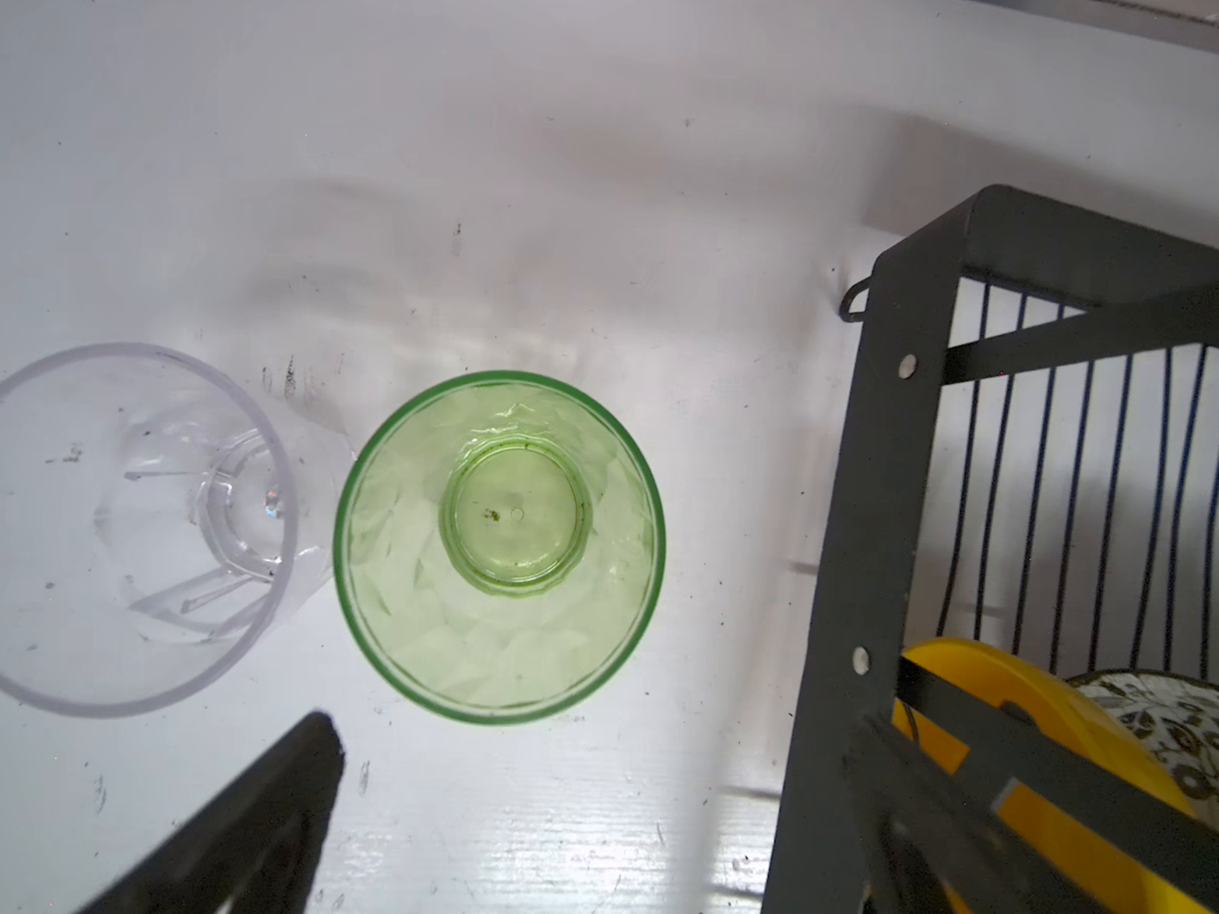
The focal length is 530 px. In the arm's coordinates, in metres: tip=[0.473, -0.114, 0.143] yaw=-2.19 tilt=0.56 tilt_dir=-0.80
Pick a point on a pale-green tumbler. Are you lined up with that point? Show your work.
Pale-green tumbler: at (499, 546)
Where the gripper would land: (550, 591)
Error right in the picture ≈ -0.021 m
Error up in the picture ≈ 0.018 m
Picture right, in the arm's axes = (cos(yaw), sin(yaw)) = (cos(-2.19), sin(-2.19)) = (-0.580, -0.814)
Picture up, in the arm's axes = (-sin(yaw), cos(yaw)) = (0.814, -0.580)
Move = error right × picture right + error up × picture up = -0.021 × (-0.580, -0.814) + 0.018 × (0.814, -0.580) = (0.027, 0.007) m
Goal = tip + move = (0.473, -0.114) + (0.027, 0.007) = (0.500, -0.107) m
Length of the move = √(0.027² + 0.007²) = 0.028 m
Lined up (within 0.02 m)? 0.028 ≥ 0.02, so no
